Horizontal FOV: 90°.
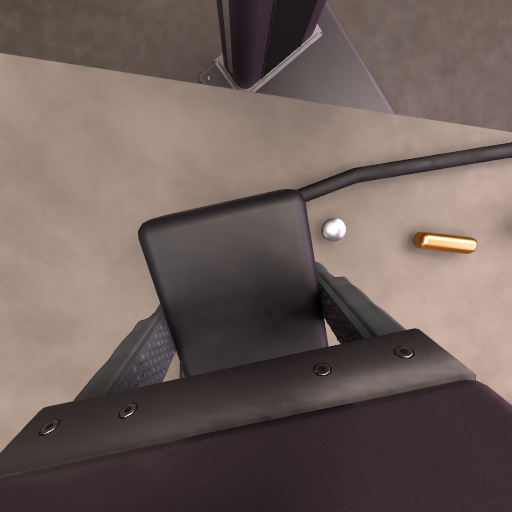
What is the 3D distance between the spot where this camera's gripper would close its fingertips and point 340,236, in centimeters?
14.9

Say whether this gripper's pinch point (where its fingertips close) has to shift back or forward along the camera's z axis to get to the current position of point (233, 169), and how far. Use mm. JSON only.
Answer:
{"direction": "forward", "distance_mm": 88}

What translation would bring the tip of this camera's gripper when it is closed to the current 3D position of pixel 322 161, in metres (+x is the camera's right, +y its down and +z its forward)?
(0.080, -0.129, 0.092)

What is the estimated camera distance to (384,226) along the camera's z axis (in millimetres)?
293

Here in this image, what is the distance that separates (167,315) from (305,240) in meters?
0.09

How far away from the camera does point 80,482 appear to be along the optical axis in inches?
1.90

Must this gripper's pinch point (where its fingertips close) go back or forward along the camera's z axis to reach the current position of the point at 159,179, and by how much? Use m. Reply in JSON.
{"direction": "forward", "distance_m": 0.085}

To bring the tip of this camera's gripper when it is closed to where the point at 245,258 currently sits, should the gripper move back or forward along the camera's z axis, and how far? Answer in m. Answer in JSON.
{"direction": "back", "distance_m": 0.052}

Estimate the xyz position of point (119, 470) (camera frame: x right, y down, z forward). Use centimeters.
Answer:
(-2.6, 4.1, 4.9)

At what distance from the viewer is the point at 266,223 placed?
5.01 inches

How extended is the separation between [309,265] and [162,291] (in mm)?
79

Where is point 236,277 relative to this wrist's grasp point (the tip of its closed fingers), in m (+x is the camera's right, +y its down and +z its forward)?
(-0.003, -0.015, -0.050)

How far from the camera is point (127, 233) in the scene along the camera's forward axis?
0.910 feet

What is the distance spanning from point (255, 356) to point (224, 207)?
86 mm

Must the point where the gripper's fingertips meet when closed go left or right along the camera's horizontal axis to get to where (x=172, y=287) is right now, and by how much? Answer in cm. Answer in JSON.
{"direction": "left", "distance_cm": 3.7}

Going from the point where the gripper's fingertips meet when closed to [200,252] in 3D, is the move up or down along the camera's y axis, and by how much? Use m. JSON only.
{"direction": "up", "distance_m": 0.028}

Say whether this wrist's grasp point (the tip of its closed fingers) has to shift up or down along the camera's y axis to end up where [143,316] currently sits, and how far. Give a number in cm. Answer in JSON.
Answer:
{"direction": "down", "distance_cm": 4.4}

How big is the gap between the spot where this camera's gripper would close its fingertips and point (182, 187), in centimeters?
15.1

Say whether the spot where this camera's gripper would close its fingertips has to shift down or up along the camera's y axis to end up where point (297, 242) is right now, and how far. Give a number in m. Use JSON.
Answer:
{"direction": "up", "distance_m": 0.034}

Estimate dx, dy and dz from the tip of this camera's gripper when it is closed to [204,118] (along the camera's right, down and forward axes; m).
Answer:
(-0.046, -0.168, 0.077)
